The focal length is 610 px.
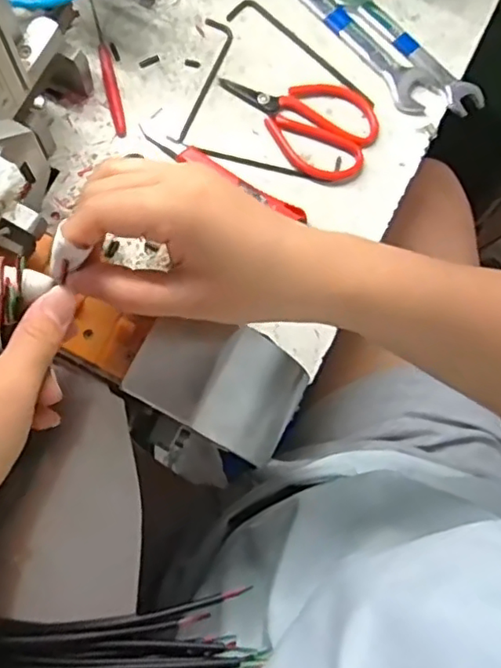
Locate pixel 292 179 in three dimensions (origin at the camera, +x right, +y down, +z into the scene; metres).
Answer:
(0.031, -0.123, 0.484)

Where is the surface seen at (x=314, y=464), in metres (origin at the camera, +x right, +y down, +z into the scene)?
(0.049, 0.105, 0.516)

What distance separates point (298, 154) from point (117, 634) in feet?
1.176

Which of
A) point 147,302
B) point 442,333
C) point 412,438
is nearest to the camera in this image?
point 147,302

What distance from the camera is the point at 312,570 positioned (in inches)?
13.99

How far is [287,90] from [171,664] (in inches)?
16.18

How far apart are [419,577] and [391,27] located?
1.419 feet

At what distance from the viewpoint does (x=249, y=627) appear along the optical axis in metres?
0.366

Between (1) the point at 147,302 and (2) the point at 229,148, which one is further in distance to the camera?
(2) the point at 229,148

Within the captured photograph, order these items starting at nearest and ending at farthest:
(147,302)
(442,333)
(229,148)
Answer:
1. (147,302)
2. (442,333)
3. (229,148)

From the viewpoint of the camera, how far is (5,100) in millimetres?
347

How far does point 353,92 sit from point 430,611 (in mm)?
391

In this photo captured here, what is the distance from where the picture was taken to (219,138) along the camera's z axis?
483 millimetres

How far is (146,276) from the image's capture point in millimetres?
262

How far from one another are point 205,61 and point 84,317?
27.7cm

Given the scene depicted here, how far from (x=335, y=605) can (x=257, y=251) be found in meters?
0.162

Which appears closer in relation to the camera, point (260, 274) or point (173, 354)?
point (260, 274)

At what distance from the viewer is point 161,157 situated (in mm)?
470

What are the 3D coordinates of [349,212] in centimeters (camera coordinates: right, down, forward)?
(7.5, -9.7, 48.7)

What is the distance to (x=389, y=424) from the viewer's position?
55.7cm

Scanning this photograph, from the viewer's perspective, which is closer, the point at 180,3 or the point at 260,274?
the point at 260,274

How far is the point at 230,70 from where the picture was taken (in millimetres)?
494

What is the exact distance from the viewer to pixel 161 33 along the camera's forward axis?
1.606 feet
